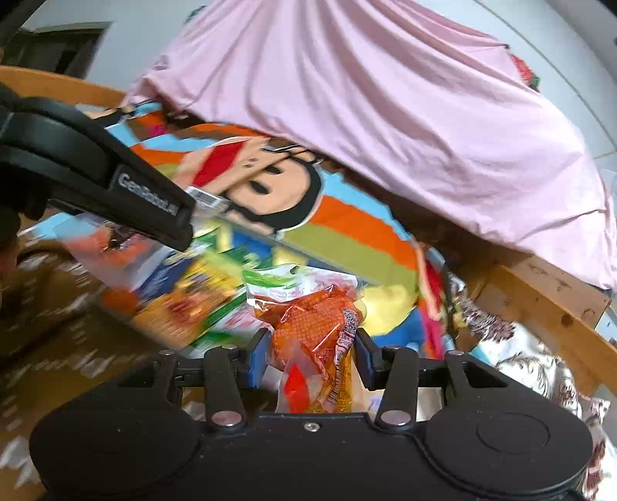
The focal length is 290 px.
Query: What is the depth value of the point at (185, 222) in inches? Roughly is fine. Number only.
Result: 5
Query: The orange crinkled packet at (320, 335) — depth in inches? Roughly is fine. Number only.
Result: 5
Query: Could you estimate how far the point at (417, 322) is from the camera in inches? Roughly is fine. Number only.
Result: 15
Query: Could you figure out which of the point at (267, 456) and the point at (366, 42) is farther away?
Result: point at (366, 42)
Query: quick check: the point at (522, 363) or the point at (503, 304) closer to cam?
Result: point at (522, 363)
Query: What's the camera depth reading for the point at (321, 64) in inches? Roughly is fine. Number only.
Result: 26
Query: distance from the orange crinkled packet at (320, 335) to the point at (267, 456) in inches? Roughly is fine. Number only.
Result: 3
